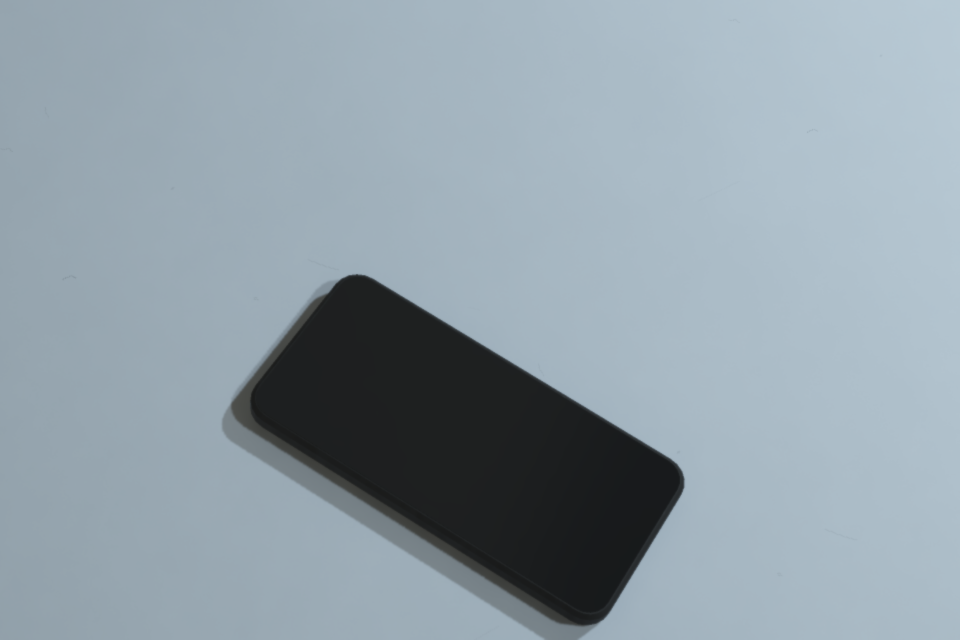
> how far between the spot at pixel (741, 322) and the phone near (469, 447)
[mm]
118 mm
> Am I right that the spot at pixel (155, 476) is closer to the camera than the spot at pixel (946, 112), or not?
yes
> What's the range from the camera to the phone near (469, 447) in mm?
604 mm
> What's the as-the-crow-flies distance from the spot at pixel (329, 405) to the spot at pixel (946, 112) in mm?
283 mm
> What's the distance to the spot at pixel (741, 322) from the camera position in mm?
652 mm
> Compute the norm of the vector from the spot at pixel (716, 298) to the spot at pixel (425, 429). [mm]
125 mm
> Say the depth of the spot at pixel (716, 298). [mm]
656 mm
